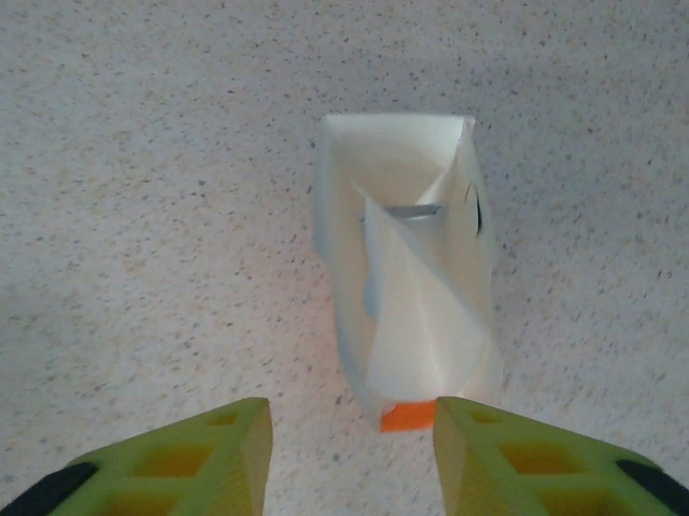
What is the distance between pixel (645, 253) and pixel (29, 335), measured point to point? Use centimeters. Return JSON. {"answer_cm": 39.3}
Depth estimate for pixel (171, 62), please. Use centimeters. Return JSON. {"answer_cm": 29.8}
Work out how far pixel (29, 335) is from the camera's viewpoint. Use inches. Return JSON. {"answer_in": 10.2}
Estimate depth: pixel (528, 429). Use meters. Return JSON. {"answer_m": 0.073}
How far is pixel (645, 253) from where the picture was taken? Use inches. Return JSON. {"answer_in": 10.6}
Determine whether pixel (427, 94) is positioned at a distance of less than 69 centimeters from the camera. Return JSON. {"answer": true}
